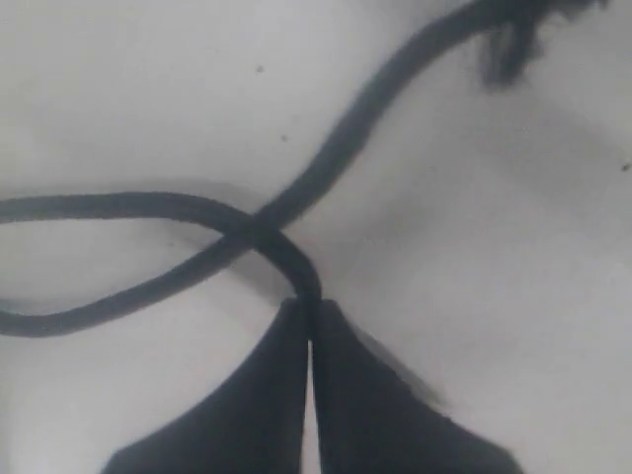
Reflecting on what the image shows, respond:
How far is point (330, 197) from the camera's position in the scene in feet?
0.396

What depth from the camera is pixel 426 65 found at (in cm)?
10.4

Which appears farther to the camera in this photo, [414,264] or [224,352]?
[224,352]

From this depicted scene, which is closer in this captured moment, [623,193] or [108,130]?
[623,193]

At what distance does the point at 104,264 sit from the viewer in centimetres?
14.4

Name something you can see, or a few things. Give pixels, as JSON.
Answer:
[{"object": "strand", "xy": [293, 265]}]

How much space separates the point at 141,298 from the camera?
0.147 m

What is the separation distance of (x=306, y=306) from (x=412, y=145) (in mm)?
44

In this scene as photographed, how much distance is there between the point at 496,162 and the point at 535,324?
0.044 m

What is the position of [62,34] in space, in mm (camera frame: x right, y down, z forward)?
(-61, -44, 119)

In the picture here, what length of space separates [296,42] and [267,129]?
2.1 cm

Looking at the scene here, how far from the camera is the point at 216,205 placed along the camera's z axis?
12.8 centimetres

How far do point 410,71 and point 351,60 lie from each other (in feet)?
0.043

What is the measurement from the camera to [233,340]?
0.146m

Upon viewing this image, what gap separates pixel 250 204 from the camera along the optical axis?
12.6 centimetres

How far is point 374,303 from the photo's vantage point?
0.428ft

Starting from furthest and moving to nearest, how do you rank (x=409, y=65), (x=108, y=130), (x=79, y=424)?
(x=79, y=424), (x=108, y=130), (x=409, y=65)

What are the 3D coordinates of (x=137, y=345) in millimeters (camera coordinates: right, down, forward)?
(-56, 41, 155)
